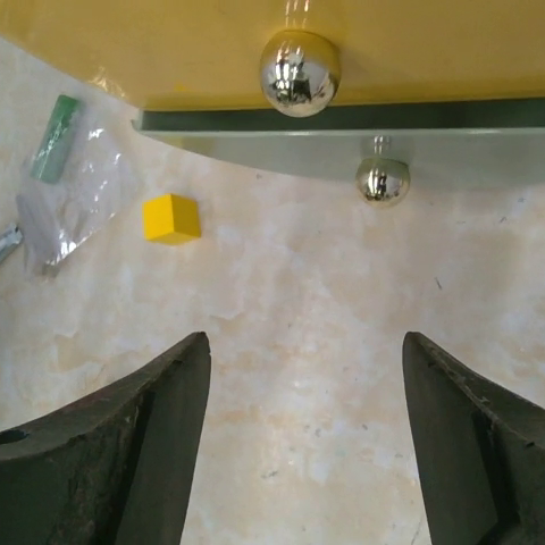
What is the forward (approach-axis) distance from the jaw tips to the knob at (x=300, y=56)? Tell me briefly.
Estimated 1.9 inches.
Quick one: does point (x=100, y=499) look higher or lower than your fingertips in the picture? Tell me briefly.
Point (x=100, y=499) is lower in the picture.
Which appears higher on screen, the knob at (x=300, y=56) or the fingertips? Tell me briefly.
In the frame, the knob at (x=300, y=56) appears higher than the fingertips.
